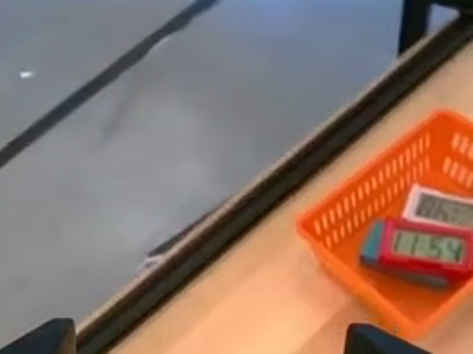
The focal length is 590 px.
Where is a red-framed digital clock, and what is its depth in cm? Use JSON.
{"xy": [426, 253], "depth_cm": 40.4}
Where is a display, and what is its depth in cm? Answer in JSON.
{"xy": [430, 204], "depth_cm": 43.8}
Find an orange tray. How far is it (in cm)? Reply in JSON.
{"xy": [450, 156], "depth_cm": 44.8}
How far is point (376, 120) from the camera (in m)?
0.52
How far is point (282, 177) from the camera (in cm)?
49.4
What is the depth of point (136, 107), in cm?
188.1
